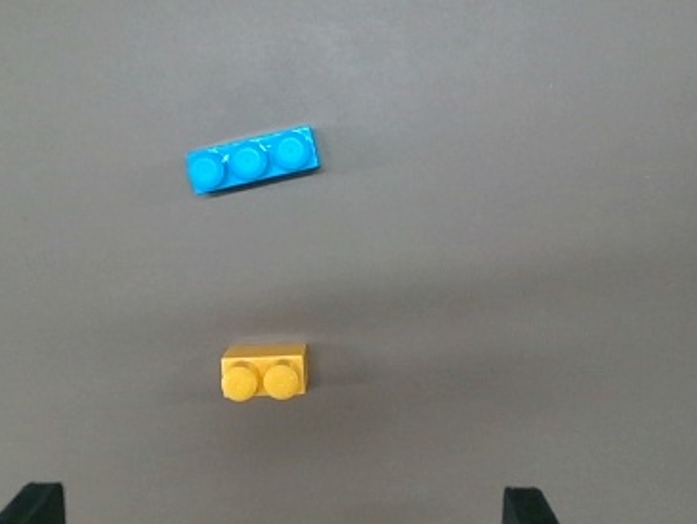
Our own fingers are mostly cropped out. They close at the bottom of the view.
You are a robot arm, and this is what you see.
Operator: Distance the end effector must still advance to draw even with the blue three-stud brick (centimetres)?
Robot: That'd be 38.1 cm.
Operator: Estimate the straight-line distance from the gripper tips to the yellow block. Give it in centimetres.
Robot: Estimated at 39.3 cm.
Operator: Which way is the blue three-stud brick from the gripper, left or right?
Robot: The answer is left.
